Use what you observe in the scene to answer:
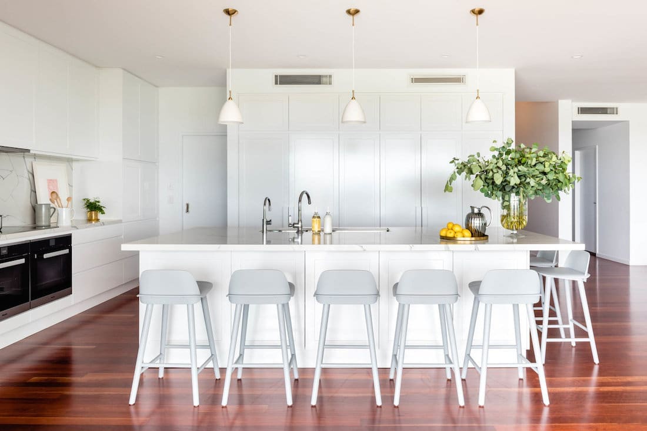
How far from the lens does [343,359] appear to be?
10.5 ft

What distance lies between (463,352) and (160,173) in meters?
4.76

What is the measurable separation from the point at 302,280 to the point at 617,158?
7325mm

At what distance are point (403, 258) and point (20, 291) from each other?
9.85 ft

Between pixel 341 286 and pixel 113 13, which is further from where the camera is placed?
pixel 113 13

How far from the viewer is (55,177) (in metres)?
5.11

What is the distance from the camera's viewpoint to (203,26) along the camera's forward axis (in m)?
4.13

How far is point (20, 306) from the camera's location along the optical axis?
3752 millimetres

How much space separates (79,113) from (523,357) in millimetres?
4804

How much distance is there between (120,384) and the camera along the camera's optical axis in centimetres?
295

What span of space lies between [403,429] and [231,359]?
0.99 meters

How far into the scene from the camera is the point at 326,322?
271 cm

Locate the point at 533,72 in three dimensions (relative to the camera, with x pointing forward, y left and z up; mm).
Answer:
(5727, -2515, 1718)

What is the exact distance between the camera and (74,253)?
4.49 meters

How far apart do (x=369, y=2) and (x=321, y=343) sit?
255 cm

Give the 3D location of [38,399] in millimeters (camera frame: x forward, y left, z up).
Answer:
(2732, 1631, -1055)

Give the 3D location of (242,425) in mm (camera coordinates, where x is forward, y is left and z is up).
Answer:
(2424, 414, -1067)

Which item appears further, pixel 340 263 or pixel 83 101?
pixel 83 101

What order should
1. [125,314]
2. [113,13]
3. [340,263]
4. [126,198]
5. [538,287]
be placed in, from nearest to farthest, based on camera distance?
[538,287], [340,263], [113,13], [125,314], [126,198]

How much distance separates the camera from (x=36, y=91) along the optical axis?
4.36 metres

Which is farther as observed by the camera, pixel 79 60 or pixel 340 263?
pixel 79 60

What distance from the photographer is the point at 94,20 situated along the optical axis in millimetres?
3998

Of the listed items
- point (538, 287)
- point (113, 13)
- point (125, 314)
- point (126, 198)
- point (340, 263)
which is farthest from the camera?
point (126, 198)
